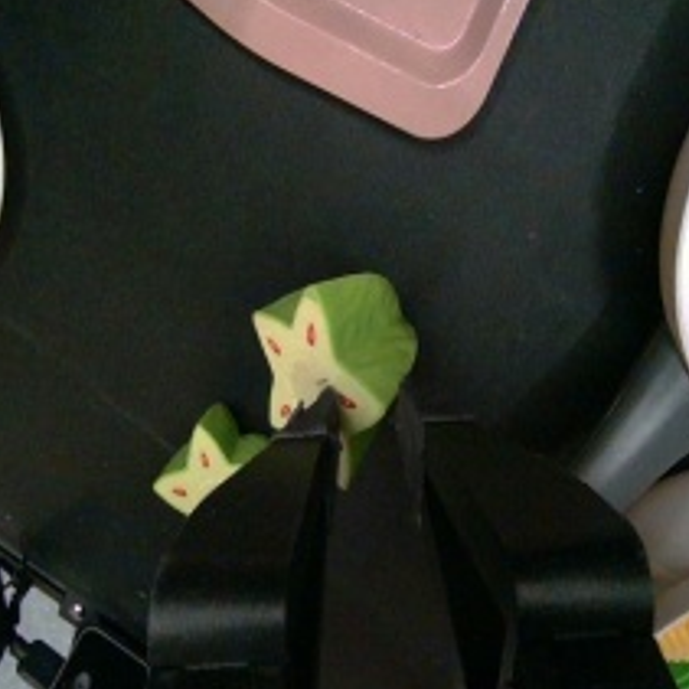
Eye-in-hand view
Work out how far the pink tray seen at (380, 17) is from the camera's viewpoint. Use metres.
0.156 m
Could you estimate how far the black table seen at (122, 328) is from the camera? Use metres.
0.212 m
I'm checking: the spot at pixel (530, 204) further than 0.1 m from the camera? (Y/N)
Y
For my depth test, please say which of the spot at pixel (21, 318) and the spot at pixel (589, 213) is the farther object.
the spot at pixel (21, 318)
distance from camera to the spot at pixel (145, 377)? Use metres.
0.218 m
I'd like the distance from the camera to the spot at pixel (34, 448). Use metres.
0.243 m
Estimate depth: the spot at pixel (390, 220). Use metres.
0.179 m
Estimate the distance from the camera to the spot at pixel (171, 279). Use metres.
0.201 m
